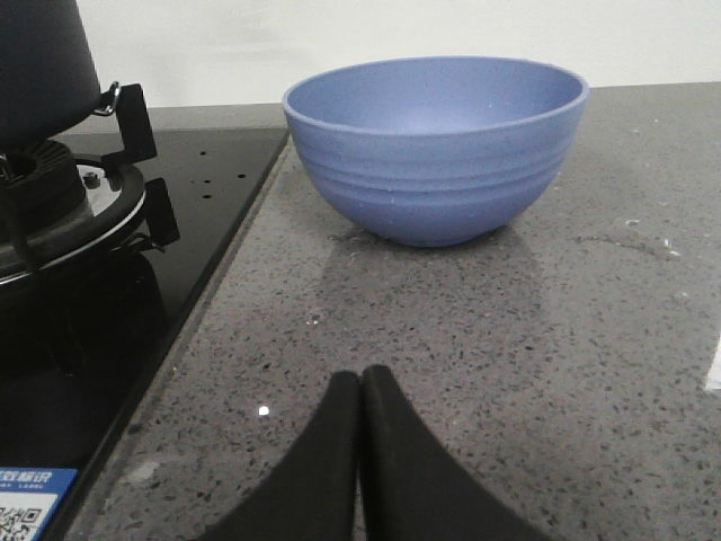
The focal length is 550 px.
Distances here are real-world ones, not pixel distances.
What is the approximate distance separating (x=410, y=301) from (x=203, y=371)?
93 millimetres

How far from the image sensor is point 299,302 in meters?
0.253

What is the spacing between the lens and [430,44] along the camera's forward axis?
21.18 inches

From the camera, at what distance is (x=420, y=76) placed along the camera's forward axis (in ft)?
1.135

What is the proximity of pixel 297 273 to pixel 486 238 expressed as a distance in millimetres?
101

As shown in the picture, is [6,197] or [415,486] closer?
[415,486]

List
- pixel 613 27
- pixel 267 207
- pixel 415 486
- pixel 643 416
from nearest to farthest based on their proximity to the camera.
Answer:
1. pixel 415 486
2. pixel 643 416
3. pixel 267 207
4. pixel 613 27

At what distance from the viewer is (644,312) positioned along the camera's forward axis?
0.232 m

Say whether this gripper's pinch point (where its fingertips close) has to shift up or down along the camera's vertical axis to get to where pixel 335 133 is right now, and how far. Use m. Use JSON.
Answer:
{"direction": "up", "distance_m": 0.085}

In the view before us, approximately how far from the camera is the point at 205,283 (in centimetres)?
26.9

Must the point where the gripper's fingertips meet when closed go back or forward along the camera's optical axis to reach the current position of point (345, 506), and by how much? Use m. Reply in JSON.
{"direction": "back", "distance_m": 0.050}

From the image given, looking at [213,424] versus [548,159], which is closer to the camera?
[213,424]

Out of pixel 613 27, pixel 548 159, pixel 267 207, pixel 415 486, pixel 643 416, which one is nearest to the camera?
pixel 415 486

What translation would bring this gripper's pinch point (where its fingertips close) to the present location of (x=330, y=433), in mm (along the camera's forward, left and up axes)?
(-31, 6, 5)

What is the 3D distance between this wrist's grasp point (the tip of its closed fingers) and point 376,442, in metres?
0.033

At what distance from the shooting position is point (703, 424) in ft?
0.592

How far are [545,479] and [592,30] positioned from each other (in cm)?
48.9

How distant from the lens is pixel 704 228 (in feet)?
0.948

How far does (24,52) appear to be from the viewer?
0.252 metres

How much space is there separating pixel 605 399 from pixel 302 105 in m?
0.207

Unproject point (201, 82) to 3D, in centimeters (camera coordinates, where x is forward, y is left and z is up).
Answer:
(55.7, 16.5, 17.7)

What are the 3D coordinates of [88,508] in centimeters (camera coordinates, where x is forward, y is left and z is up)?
(16.6, 8.2, -7.4)

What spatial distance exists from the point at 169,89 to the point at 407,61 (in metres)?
0.315

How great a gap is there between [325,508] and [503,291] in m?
0.197

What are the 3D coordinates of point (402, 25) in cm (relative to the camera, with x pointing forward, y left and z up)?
(53.0, -3.6, 22.3)

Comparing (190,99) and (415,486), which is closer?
(415,486)

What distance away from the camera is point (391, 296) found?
9.95 inches
